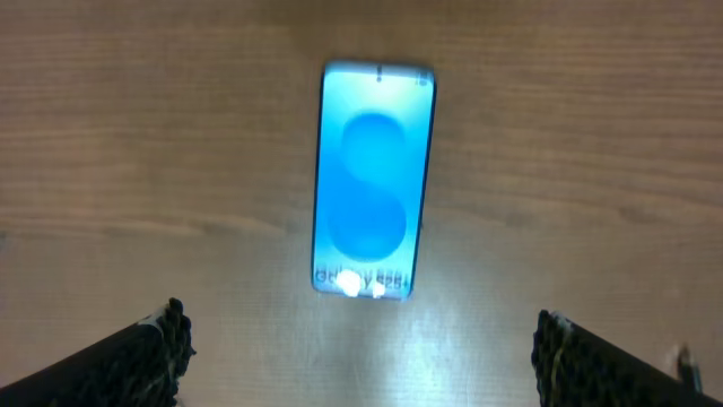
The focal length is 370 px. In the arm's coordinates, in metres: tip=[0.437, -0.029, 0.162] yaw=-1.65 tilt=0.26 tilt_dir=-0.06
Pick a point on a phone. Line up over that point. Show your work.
Phone: at (377, 95)
Where the gripper would land: (364, 206)
Error right in the image: about 0.008 m
Error up in the image: about 0.075 m
Image right, in the arm's axes = (cos(yaw), sin(yaw)) = (cos(-1.65), sin(-1.65)) = (-0.079, -0.997)
Image up, in the arm's axes = (-sin(yaw), cos(yaw)) = (0.997, -0.079)
Move = error right * image right + error up * image up = 0.008 * (-0.079, -0.997) + 0.075 * (0.997, -0.079) = (0.074, -0.014) m
New position = tip + move = (0.437, -0.029) + (0.074, -0.014) = (0.511, -0.043) m
Length of the move = sqrt(0.074^2 + (-0.014)^2) = 0.075 m
Lined up before moving (within 0.02 m)? 0.075 >= 0.02, so no
